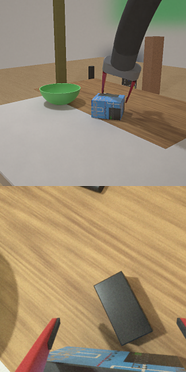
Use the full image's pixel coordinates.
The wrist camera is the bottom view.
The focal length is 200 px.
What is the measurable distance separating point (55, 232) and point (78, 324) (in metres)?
0.09

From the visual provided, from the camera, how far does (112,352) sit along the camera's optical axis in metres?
0.16

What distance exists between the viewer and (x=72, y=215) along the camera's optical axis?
0.20m

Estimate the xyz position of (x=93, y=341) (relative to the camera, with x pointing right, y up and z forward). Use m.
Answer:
(0.000, -0.054, 0.173)

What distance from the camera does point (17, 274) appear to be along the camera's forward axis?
20.8cm

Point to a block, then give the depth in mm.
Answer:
(123, 308), 147 mm

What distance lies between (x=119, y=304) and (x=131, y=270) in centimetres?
3.9

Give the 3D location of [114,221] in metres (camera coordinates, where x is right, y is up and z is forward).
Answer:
(0.020, 0.054, 0.187)

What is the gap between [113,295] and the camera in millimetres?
151

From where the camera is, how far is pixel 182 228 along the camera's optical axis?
167mm

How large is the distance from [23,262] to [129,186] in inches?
5.08

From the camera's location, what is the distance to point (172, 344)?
6.06 inches

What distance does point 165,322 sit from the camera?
0.16m

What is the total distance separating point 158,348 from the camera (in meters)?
0.16
